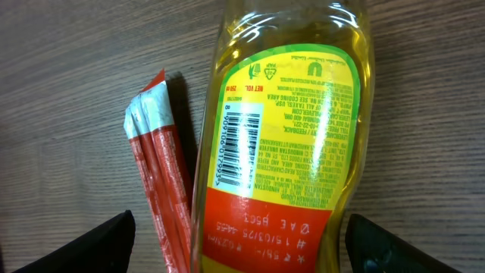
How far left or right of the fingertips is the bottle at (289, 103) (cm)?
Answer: right by 1.6 centimeters
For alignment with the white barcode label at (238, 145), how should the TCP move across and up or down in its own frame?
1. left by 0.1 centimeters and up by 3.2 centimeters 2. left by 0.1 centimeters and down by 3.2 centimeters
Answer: 1. left by 0.1 centimeters and up by 3.2 centimeters
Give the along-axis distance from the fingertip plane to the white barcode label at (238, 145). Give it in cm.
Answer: 0.5 centimeters
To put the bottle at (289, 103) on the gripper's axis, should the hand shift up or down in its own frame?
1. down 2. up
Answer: 2. up
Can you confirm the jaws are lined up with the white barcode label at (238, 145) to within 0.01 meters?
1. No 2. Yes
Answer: 1. No
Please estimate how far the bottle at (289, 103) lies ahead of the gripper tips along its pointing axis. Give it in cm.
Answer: 0.6 centimeters
